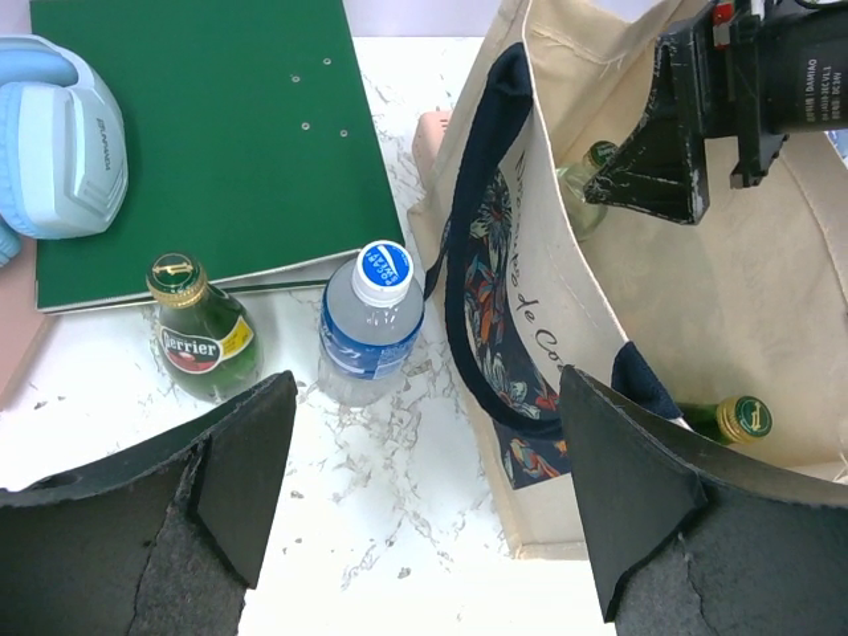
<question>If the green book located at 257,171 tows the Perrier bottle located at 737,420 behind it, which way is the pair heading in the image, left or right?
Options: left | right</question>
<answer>left</answer>
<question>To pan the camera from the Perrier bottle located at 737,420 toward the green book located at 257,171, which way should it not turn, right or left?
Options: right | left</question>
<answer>right</answer>
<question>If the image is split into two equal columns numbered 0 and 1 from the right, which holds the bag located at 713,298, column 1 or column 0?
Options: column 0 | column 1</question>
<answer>column 0</answer>
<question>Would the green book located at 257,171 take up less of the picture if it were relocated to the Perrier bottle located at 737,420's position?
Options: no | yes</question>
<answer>no</answer>
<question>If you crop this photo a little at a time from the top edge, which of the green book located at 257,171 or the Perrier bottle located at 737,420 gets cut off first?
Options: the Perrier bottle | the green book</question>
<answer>the green book</answer>
